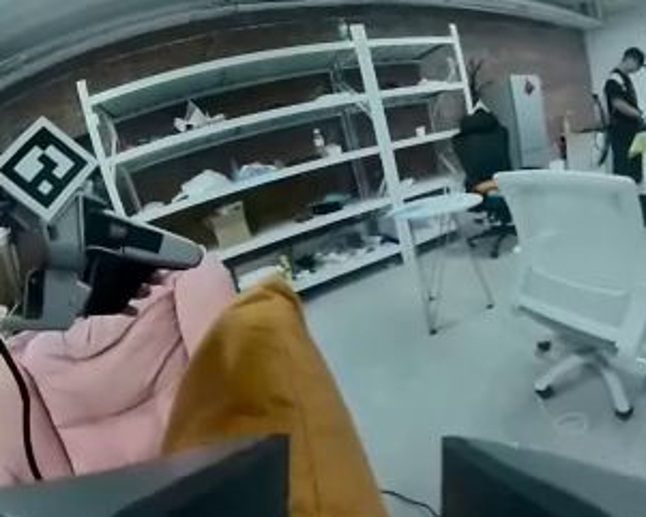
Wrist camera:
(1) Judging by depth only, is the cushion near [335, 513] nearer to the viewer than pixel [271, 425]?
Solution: yes
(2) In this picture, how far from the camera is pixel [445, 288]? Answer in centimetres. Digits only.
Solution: 211.2
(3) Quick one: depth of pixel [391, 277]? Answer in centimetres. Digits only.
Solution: 256.3
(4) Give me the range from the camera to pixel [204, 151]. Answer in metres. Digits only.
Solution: 2.677
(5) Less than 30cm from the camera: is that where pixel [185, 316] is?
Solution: no
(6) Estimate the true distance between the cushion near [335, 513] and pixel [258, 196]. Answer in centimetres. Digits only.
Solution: 287.0
